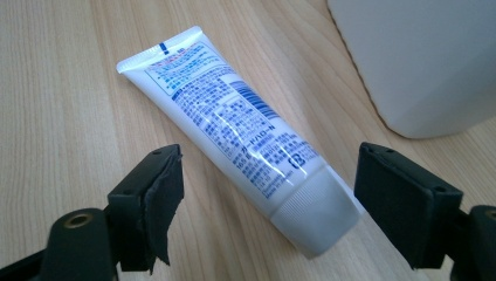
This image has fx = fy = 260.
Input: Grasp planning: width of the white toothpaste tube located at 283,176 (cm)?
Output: 3.9cm
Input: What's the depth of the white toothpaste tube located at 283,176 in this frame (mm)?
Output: 108mm
